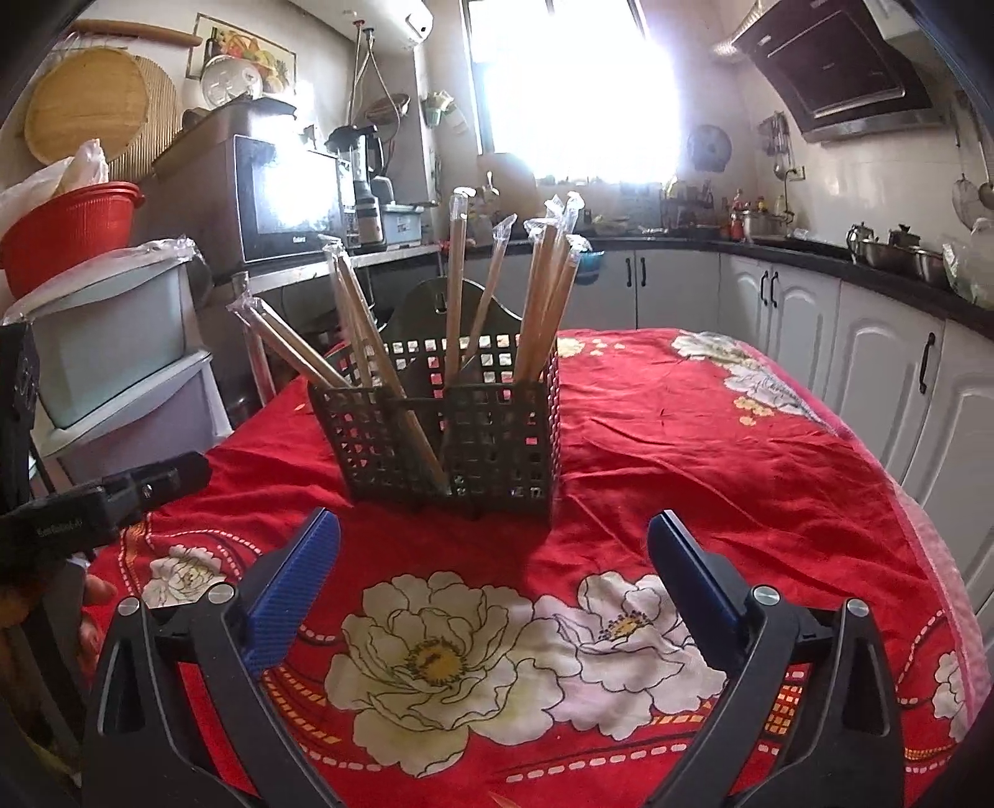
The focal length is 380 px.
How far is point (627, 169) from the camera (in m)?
1.767
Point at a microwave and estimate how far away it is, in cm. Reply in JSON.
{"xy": [253, 203], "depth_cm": 52.1}
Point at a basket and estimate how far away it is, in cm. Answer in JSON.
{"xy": [491, 430], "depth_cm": 23.8}
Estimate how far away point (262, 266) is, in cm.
57.3
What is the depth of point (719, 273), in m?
1.412
